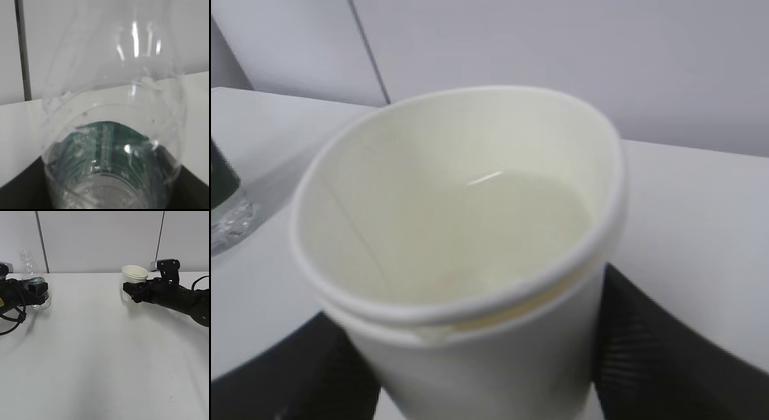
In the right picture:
Looking through the camera, point <257, 111> is about 54.8 cm away.
Along the camera's viewing axis, point <260, 121> is 51.3 cm out.
Between point <272, 49> and point <257, 111>, the distance is 7.9 cm.
